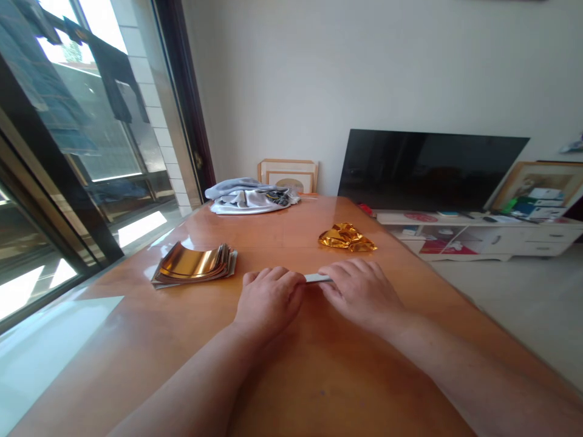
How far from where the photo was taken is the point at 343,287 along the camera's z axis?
0.261 m

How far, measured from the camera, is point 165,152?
1354mm

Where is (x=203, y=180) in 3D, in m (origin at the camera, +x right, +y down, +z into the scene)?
(-0.612, -0.349, 1.410)

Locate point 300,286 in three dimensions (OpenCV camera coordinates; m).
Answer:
(0.016, 0.149, 0.313)

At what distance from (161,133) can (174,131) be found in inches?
4.55

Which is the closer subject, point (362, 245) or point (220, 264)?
point (220, 264)

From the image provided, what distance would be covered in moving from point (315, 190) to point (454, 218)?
1.209 m

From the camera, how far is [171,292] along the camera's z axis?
1.376 feet

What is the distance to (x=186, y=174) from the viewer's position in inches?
55.18

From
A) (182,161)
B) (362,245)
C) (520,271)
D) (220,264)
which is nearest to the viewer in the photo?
(220,264)

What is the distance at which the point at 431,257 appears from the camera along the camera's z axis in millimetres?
1728

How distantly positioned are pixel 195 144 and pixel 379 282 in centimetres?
144.7

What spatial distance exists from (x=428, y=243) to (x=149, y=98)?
2511mm

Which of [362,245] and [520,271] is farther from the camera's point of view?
[520,271]

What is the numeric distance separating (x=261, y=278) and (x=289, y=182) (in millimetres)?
1430

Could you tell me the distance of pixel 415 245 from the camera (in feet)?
5.075

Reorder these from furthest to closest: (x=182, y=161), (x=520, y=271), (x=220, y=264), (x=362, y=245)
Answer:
(x=520, y=271) > (x=182, y=161) > (x=362, y=245) > (x=220, y=264)

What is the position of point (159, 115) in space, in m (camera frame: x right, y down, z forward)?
(-0.762, -0.795, 1.195)

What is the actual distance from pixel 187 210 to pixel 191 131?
778mm

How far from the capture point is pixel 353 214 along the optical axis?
0.900 metres

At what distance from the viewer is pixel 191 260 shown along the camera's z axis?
1.456ft

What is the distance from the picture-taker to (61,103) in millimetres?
1393
